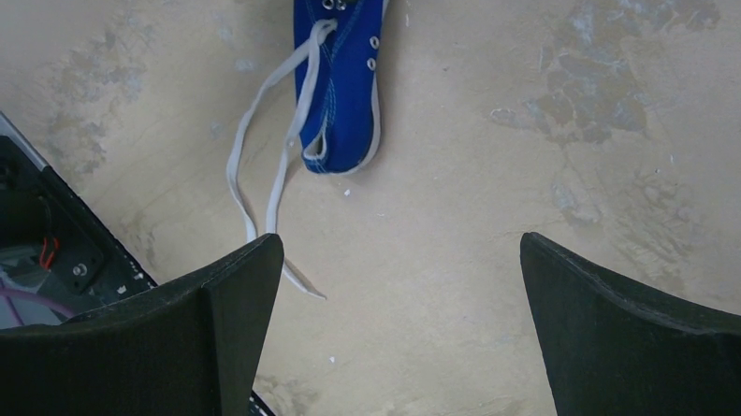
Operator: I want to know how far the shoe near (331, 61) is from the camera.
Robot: 12.4 inches
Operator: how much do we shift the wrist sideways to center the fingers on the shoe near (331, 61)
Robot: 2.2 inches to the left
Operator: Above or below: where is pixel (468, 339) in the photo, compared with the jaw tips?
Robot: below
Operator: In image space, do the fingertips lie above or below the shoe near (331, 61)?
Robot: below
